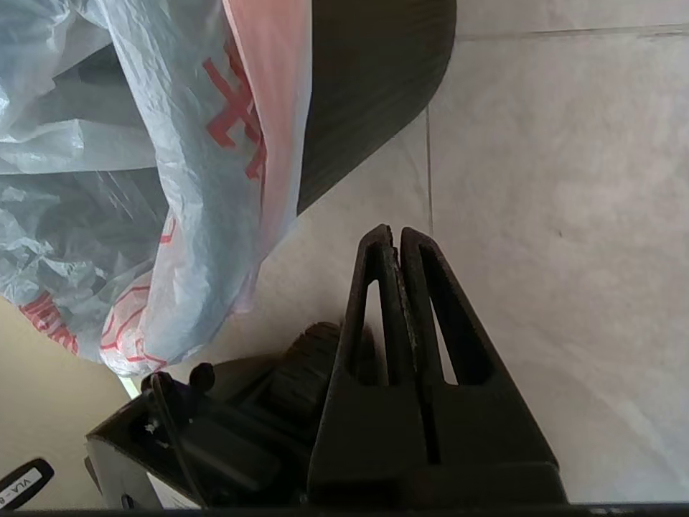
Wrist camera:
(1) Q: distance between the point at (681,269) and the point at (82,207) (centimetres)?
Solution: Close to 40.5 centimetres.
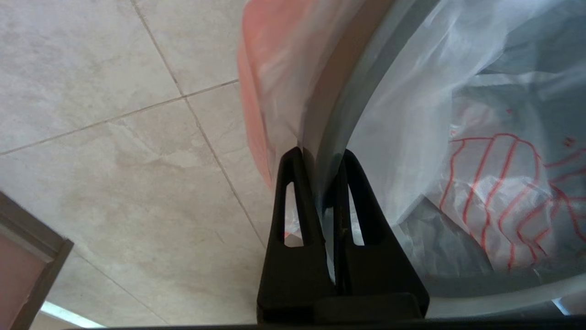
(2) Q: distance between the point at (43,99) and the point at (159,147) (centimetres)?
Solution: Close to 13.8 centimetres.
